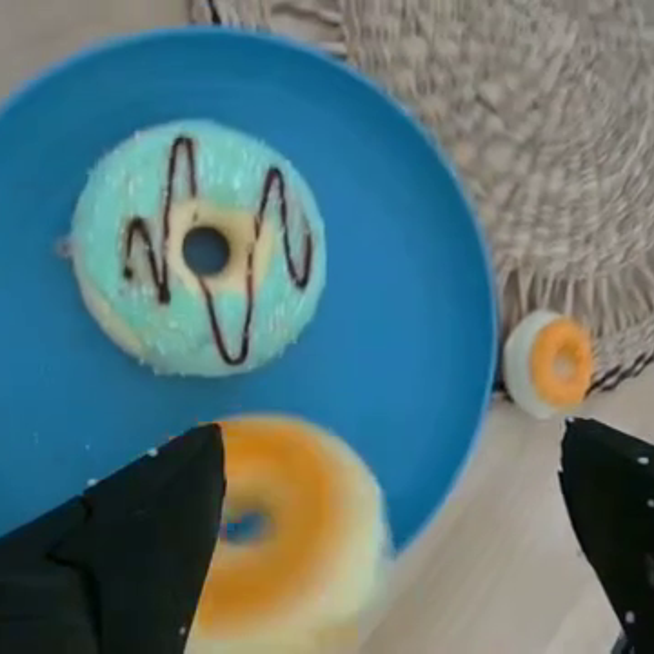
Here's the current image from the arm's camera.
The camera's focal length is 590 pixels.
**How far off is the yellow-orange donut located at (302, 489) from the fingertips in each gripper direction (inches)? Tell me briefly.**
Travel 0.8 inches left, 2.1 inches down and 2.4 inches forward.

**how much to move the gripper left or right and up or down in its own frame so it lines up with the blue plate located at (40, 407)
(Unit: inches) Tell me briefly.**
Move 4.0 inches left and 1.1 inches down.

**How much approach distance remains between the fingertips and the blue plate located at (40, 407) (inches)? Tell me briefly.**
2.6 inches or so.

